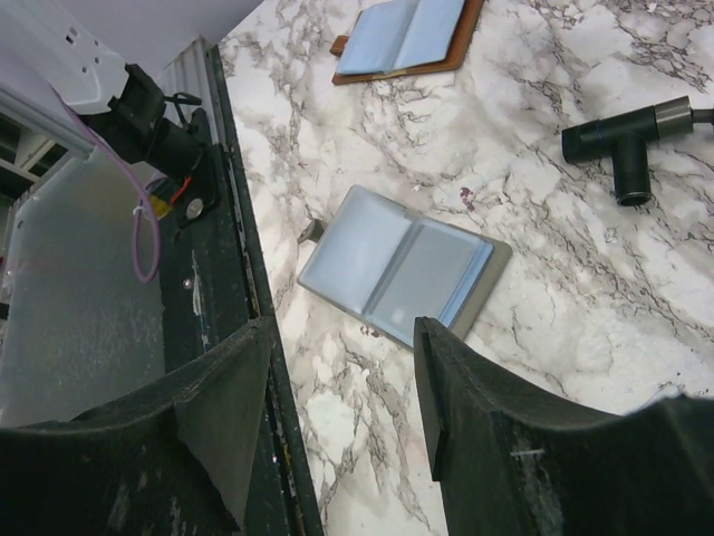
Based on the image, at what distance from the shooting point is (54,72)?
419mm

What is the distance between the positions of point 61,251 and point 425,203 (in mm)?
657

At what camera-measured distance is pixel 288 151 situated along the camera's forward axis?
1.646ft

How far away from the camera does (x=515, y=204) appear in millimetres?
332

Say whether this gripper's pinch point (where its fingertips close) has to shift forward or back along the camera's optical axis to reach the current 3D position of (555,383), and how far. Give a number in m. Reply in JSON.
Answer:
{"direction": "forward", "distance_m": 0.126}

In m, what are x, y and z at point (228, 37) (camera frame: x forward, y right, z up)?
(0.689, -0.210, 0.371)

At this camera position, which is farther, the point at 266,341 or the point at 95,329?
the point at 95,329

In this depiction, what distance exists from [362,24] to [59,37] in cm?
30.1

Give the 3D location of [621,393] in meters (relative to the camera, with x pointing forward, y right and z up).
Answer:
(0.255, 0.154, -0.072)

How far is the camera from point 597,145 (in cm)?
29.6

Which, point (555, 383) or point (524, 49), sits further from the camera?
point (524, 49)

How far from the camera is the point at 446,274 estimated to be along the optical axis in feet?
1.082

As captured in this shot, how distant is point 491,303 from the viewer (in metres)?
0.316

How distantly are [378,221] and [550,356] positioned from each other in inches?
6.51

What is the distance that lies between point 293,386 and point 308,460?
0.205 feet

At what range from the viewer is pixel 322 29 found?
55.5cm

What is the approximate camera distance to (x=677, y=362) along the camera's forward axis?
0.247 m

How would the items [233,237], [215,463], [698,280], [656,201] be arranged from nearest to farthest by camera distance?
[215,463] → [698,280] → [656,201] → [233,237]

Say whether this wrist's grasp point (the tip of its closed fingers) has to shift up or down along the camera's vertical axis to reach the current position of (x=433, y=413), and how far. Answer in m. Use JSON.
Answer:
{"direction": "down", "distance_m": 0.021}

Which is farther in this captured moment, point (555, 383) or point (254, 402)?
point (555, 383)

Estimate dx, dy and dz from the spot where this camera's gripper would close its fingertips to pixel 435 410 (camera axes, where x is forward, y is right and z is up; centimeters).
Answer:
(-2.9, 2.6, -1.9)

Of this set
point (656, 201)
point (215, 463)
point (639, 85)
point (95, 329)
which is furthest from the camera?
point (95, 329)

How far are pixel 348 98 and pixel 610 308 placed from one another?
0.342 metres

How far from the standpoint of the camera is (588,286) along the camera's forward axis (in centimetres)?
28.6

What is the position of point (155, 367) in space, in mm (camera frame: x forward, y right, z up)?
(487, -230, -108)

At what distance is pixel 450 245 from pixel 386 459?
0.542 feet

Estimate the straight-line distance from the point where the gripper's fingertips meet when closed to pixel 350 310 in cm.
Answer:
21.6
